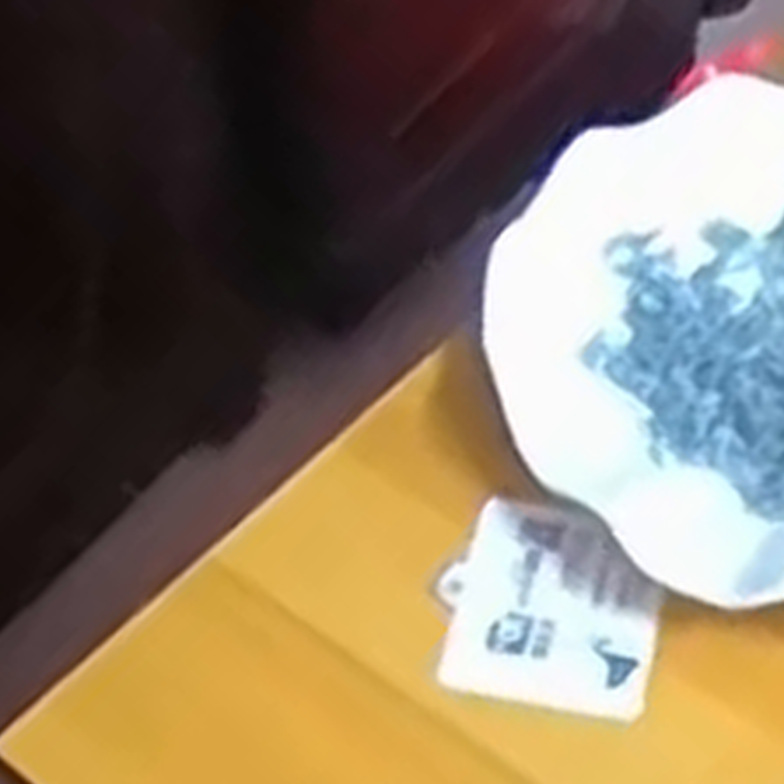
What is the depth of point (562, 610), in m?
0.529
